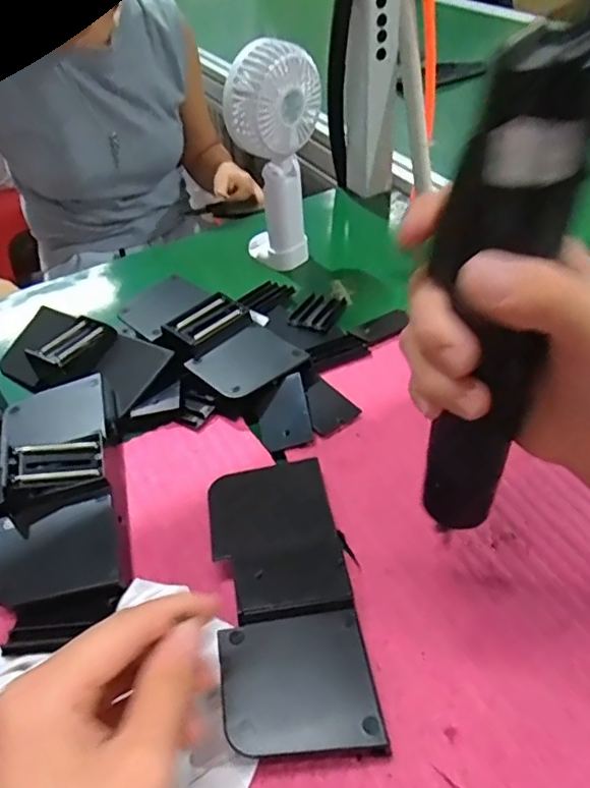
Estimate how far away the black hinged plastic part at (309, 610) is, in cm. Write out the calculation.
Opposite edges: (253, 469), (313, 753)
Physical size ≈ 15.8 cm
Apparent size = sqrt((313 - 253)^2 + (753 - 469)^2) = 290 px
Focal length ≈ 600 px
Distance = focal length * physical size / apparent size = 600 * 15.8 / 290 = 32.7 cm
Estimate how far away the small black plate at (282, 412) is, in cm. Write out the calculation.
Opposite edges: (286, 376), (301, 446)
Physical size ≈ 5.2 cm
Apparent size = sqrt((301 - 286)^2 + (446 - 376)^2) = 72 px
Distance = focal length * physical size / apparent size = 600 * 5.2 / 72 = 43.3 cm
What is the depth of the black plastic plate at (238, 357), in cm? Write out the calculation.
Opposite edges: (185, 365), (307, 355)
Physical size ≈ 9.2 cm
Apparent size = sqrt((307 - 185)^2 + (365 - 355)^2) = 122 px
Distance = focal length * physical size / apparent size = 600 * 9.2 / 122 = 45.2 cm
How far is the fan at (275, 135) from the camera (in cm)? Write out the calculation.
Opposite edges: (275, 37), (257, 261)
Physical size ≈ 20.6 cm
Apparent size = sqrt((275 - 257)^2 + (261 - 37)^2) = 225 px
Distance = focal length * physical size / apparent size = 600 * 20.6 / 225 = 54.9 cm
